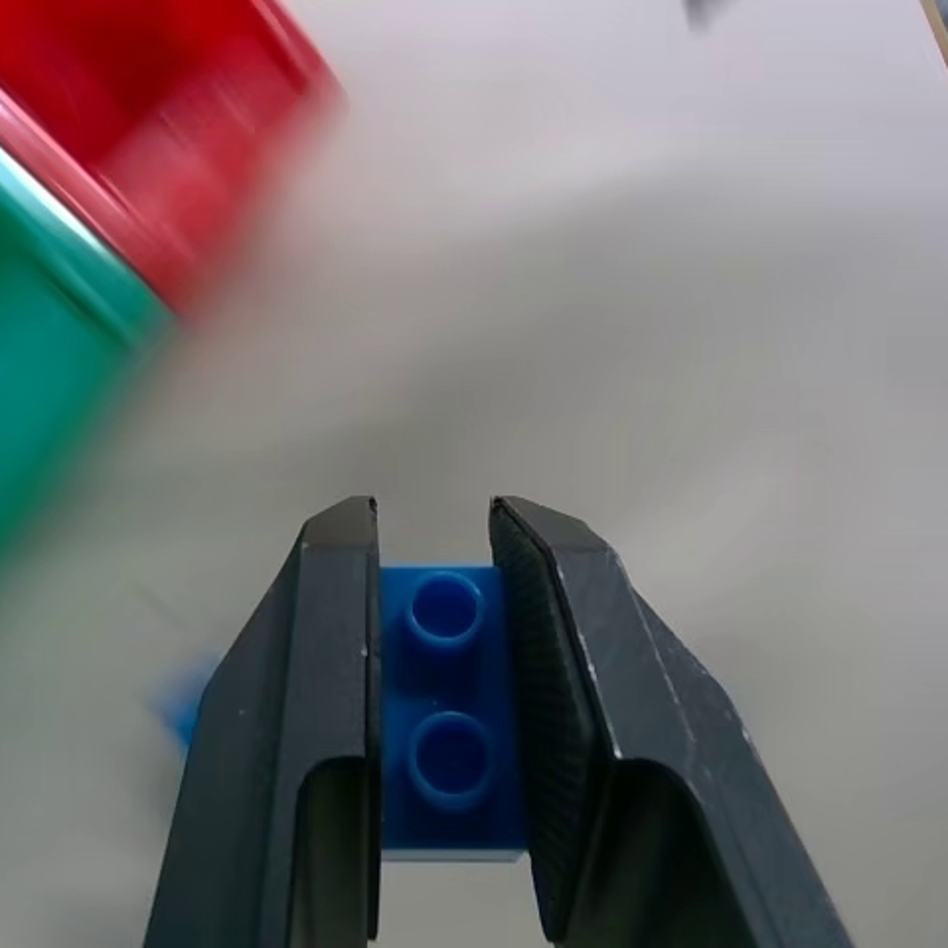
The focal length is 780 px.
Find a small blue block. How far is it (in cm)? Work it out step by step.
Location: (447, 694)
Edge pixels: (451, 567), (454, 859)
Span in pixels = sqrt((454 - 451)^2 + (859 - 567)^2) = 292 px
True span: about 2.9 cm
Depth = focal length * true span / span in pixels = 780 * 2.9 / 292 = 7.7 cm
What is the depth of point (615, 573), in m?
0.075
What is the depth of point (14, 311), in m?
0.181
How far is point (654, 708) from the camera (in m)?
0.061
